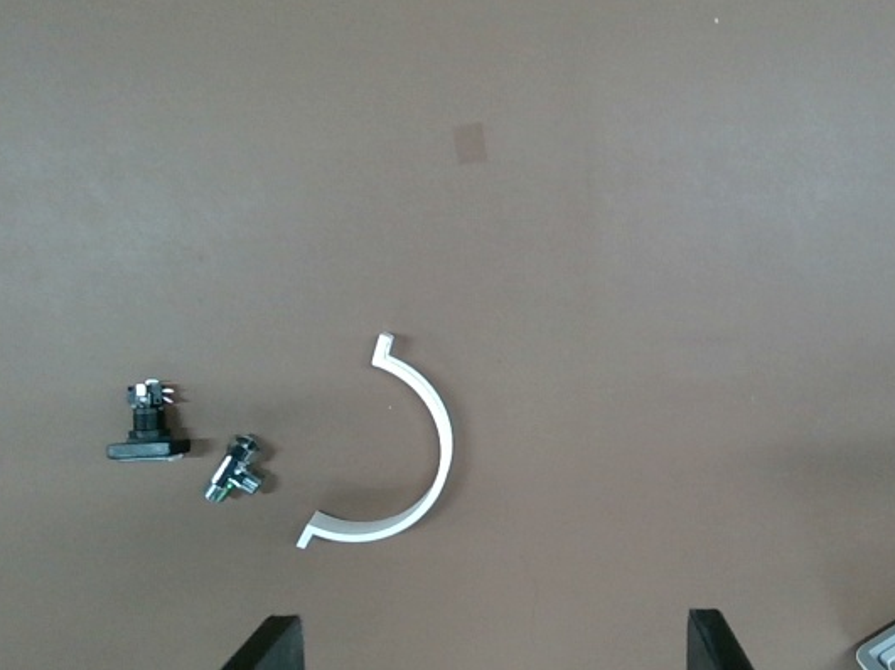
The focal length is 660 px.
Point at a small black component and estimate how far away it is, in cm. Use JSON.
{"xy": [150, 441], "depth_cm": 52.3}
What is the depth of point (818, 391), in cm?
56.0
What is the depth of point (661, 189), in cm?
52.7
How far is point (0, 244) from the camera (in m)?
0.52
